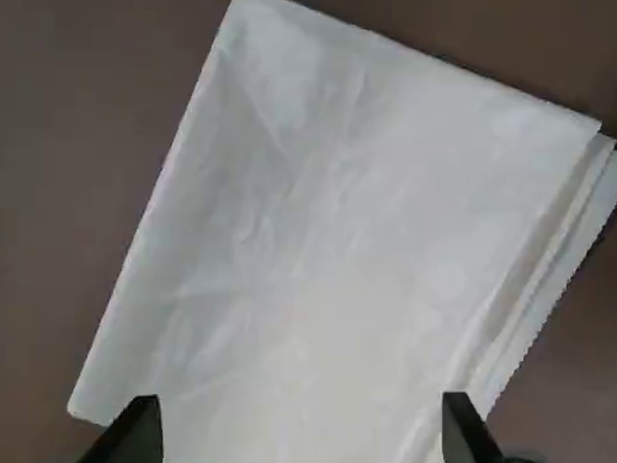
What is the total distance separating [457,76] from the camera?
0.354 m

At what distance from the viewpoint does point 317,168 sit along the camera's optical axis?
0.406 metres

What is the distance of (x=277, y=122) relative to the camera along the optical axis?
418 millimetres

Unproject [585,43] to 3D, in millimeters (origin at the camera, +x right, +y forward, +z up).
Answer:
(197, 327, 134)

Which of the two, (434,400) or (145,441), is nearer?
(145,441)

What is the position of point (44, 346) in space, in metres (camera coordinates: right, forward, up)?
(-0.291, 0.539, -0.127)

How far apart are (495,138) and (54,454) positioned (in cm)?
56.0

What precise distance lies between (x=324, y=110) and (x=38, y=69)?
333 mm

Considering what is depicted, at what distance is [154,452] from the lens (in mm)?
138

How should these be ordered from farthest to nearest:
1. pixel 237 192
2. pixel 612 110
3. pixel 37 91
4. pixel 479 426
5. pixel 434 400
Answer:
1. pixel 37 91
2. pixel 237 192
3. pixel 434 400
4. pixel 612 110
5. pixel 479 426

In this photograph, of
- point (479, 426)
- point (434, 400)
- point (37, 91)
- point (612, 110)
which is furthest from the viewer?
point (37, 91)

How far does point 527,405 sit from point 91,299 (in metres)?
0.429

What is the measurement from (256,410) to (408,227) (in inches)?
8.50

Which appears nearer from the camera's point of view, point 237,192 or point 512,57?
point 512,57

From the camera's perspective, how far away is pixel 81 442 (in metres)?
0.524

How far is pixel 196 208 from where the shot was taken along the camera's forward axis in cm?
45.0

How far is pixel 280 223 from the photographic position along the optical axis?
423 millimetres

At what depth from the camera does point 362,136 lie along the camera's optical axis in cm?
38.8

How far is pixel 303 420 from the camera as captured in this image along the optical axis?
1.381 ft

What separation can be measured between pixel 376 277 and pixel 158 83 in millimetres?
281

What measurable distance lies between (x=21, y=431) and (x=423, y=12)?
0.607 metres

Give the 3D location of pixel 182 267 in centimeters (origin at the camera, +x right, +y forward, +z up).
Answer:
(-11.9, 45.9, -3.4)

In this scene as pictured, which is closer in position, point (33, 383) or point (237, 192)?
point (237, 192)
